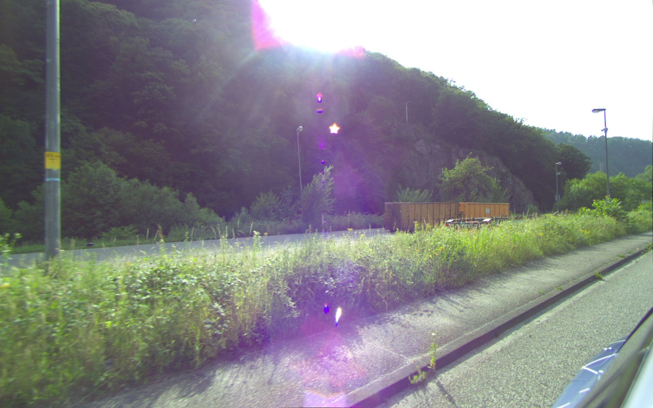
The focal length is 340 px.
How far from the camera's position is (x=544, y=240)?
9628 mm

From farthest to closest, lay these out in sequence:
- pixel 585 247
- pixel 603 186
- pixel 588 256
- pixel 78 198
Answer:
1. pixel 603 186
2. pixel 78 198
3. pixel 585 247
4. pixel 588 256

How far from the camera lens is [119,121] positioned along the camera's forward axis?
75087 mm

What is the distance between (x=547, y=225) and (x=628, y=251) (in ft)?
6.67

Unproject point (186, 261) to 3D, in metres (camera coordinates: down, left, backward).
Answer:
(2.24, 5.16, -12.84)

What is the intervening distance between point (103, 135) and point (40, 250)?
204 ft

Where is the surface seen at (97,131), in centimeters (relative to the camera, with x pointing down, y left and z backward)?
(-1197, 4052, -6096)

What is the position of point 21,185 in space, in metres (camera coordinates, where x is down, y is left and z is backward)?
(-2.15, 46.37, -52.07)

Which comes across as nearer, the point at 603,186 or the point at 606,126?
the point at 606,126

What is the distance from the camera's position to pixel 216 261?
40.5 ft

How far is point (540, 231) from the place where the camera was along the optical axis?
10.4 meters

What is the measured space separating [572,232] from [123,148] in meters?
70.3

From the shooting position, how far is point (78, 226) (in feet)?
84.0

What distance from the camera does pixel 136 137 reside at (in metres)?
75.0

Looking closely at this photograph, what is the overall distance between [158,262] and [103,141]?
59113 millimetres

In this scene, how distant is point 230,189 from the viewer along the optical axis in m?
72.6

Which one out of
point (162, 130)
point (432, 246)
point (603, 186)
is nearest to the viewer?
point (432, 246)

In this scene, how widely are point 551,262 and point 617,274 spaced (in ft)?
3.87

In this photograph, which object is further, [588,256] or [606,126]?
[606,126]

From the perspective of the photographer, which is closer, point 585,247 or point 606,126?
point 585,247

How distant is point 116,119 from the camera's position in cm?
7499

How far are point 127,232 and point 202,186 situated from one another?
58.3 metres

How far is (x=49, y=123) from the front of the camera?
199 ft
